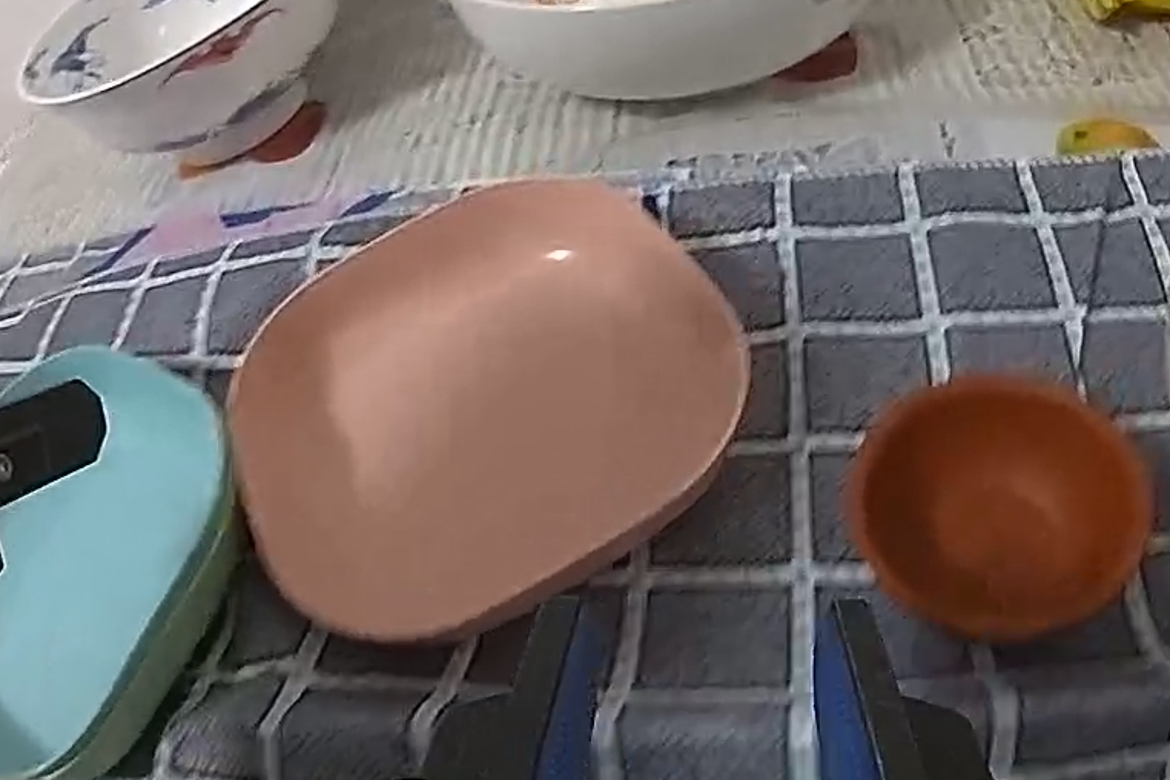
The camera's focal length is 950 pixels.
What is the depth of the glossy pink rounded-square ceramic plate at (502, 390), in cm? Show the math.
Real span ~ 14.5 cm
Edge pixels: (257, 548), (699, 270)
Apparent span = sqrt((699 - 257)**2 + (548 - 270)**2) = 522 px
Distance from the camera = focal length * real span / apparent span = 950 * 14.5 / 522 = 26.4 cm
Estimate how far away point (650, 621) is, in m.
0.234
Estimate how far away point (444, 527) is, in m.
0.253
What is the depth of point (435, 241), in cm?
30.1
